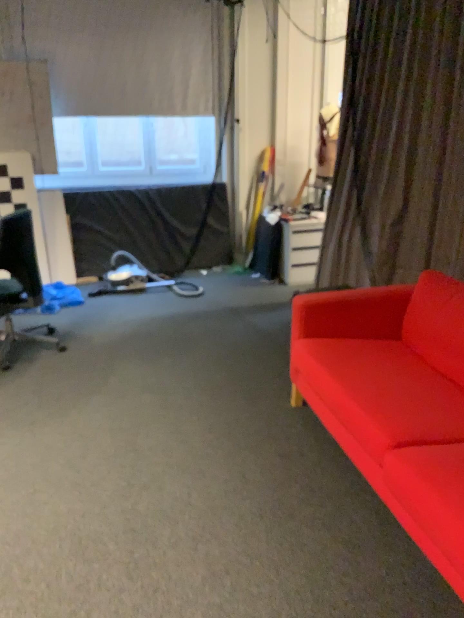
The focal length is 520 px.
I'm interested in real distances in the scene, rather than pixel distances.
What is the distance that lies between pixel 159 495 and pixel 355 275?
2.25m

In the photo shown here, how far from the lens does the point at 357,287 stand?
12.3ft

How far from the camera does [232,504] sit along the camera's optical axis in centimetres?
214

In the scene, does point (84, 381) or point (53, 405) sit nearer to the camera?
point (53, 405)

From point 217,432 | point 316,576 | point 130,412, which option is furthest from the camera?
point 130,412

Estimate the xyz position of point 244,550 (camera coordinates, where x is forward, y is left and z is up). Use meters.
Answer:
(1.91, -0.05, -0.91)

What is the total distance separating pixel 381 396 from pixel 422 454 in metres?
0.37

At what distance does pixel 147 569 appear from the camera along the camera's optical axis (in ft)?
6.00

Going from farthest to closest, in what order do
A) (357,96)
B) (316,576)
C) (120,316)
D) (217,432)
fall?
(120,316), (357,96), (217,432), (316,576)

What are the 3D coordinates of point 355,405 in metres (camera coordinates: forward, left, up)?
(2.09, -0.50, -0.41)

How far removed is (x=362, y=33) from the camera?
12.0ft

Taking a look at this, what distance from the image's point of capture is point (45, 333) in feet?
12.7

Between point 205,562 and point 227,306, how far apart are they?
2.70 meters

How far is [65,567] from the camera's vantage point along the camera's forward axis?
1849 mm

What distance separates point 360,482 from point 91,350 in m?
2.08

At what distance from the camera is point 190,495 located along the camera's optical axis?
7.21ft

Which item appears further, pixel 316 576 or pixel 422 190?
pixel 422 190

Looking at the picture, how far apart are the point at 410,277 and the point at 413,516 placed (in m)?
2.05

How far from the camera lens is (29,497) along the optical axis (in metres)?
2.20

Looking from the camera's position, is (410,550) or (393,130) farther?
(393,130)

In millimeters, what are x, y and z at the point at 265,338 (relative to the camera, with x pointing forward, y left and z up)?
(3783, -252, -259)

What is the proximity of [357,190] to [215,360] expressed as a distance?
158cm

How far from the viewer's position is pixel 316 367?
2.41 meters
